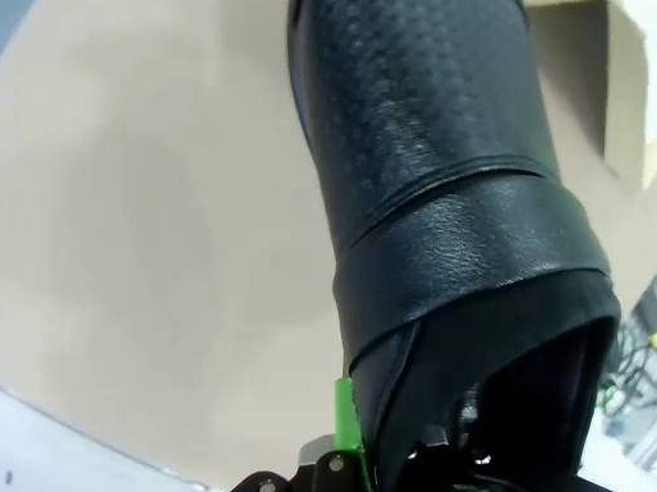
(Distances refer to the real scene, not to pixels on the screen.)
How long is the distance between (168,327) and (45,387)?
12.0 centimetres

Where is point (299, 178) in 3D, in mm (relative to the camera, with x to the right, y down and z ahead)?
(-19, -44, 298)

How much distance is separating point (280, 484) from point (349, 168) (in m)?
0.075

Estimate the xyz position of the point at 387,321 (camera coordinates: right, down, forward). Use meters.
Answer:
(0.012, 0.015, 0.091)

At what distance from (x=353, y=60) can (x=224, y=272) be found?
8.82 inches

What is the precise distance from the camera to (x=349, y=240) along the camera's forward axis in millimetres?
108

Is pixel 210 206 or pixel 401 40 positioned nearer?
pixel 401 40

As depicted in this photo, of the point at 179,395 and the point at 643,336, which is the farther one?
the point at 643,336

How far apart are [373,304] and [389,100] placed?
47mm

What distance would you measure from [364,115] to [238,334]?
9.97 inches

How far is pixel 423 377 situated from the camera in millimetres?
86

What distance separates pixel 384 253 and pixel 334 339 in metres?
0.263

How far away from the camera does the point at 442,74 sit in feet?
0.330

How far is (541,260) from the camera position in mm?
84

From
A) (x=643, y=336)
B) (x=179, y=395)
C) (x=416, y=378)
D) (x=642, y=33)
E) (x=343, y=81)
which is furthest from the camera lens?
(x=643, y=336)

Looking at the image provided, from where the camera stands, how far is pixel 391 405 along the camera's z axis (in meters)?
0.089

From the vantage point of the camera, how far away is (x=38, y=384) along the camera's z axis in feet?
0.992

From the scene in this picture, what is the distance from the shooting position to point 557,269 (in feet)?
0.275

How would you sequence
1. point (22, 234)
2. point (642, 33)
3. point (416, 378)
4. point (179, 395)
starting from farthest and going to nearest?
point (179, 395) → point (22, 234) → point (642, 33) → point (416, 378)

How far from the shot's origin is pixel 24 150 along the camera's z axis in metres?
0.245

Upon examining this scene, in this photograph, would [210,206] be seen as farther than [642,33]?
Yes

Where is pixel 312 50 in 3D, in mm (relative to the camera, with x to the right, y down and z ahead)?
(-5, -54, 119)

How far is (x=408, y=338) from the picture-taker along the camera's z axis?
0.087 m
